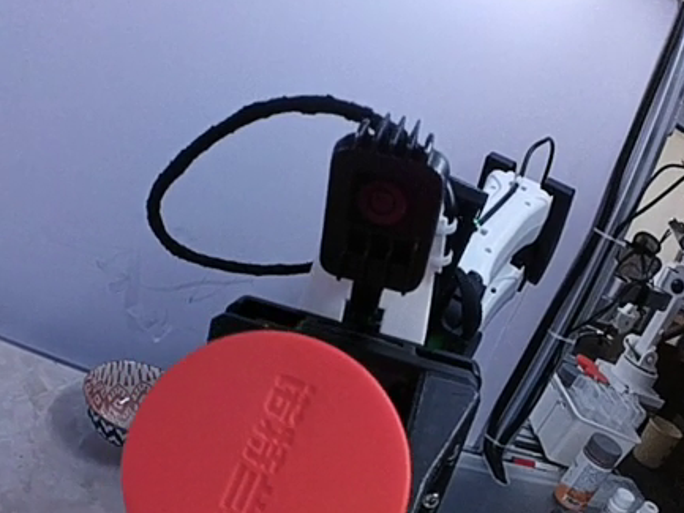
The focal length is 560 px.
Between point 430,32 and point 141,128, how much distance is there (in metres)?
0.343

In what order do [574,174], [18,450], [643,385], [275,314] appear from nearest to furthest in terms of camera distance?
[275,314] < [18,450] < [574,174] < [643,385]

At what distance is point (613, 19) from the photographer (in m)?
0.591

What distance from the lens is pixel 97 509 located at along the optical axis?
0.421m

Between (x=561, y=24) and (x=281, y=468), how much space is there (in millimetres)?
652

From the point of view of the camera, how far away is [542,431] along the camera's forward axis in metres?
0.829

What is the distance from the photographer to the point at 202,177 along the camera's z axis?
0.621 meters

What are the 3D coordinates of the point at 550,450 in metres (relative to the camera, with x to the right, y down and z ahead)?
(0.328, 0.299, 0.794)

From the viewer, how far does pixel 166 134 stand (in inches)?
23.67

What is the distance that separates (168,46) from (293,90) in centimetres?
14.9

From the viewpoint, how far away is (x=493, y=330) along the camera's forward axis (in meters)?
0.711

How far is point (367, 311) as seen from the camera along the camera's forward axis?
203mm

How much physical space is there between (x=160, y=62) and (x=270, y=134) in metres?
0.151

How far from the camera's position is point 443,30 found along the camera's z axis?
58.8 centimetres

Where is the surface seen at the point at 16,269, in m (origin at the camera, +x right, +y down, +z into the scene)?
(-0.417, 0.013, 0.633)

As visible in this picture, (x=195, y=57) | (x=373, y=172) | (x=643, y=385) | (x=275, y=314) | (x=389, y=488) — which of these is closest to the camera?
(x=389, y=488)

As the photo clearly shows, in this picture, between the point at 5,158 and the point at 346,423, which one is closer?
the point at 346,423

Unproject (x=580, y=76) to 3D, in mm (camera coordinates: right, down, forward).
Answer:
(290, -219, 612)

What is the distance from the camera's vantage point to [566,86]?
0.615 m

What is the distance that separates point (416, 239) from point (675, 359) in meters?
4.230

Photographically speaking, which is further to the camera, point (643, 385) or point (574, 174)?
point (643, 385)

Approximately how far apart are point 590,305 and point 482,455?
26.1 cm
